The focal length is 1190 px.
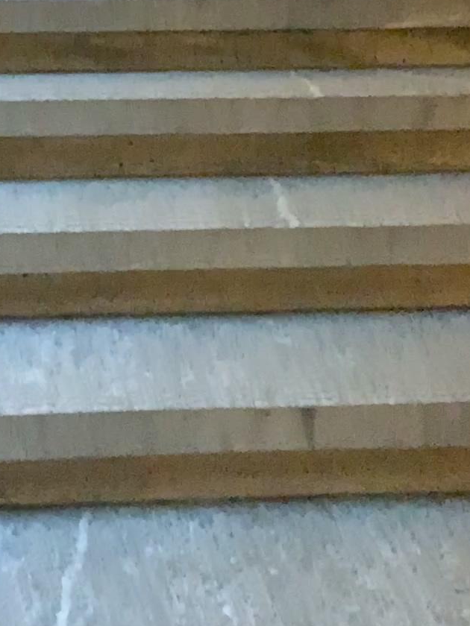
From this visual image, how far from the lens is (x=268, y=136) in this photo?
2.18m

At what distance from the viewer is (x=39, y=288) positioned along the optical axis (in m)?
1.82

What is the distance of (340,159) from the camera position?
2.19 m

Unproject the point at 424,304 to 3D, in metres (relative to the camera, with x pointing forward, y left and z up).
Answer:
(1.94, -0.30, 0.02)

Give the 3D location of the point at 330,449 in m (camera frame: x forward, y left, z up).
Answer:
(1.63, -0.12, -0.18)

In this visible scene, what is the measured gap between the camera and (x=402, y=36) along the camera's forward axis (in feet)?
8.13

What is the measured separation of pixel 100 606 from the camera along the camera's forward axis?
4.60 feet

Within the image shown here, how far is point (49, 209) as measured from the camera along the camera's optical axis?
76.5 inches

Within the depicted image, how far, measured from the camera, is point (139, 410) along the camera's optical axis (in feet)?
5.20

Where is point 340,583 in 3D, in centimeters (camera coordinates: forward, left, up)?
(148, -12, -32)

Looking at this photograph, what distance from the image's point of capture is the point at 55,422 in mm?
1549

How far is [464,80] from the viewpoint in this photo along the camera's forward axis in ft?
7.75
